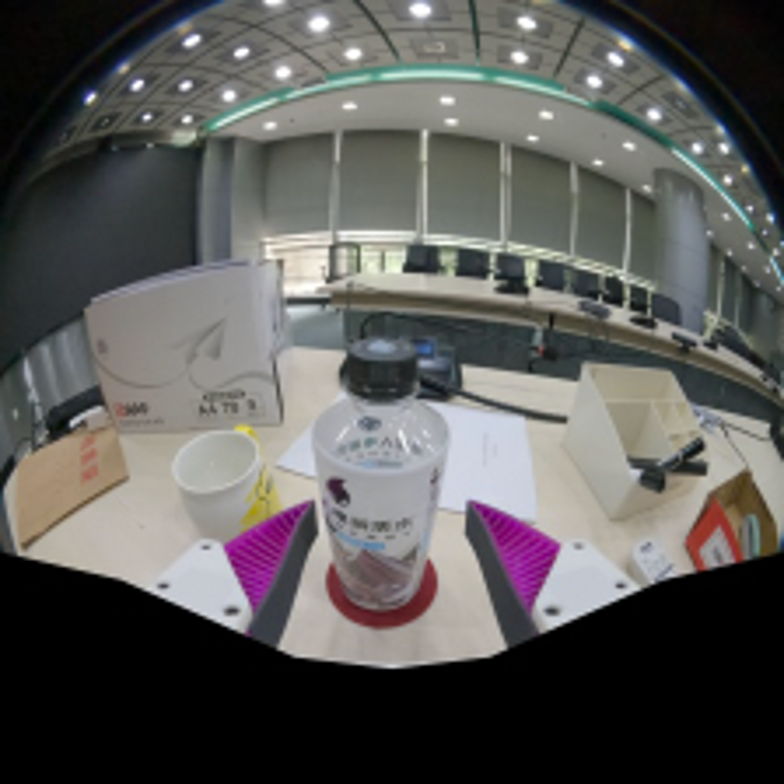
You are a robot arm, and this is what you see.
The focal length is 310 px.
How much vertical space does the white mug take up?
8.5 centimeters.
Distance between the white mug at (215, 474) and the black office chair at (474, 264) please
458.1 centimeters.
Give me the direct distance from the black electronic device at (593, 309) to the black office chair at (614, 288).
413.6 centimeters.
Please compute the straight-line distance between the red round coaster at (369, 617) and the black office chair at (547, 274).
503.6 centimeters.
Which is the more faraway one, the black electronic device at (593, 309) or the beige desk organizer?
The black electronic device.
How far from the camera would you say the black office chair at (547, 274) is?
411.9 centimeters.
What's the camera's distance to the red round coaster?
18.1 centimeters.
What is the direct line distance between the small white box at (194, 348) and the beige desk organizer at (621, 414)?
55.0 centimeters.
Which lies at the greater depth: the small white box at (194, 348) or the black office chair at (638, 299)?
The black office chair.
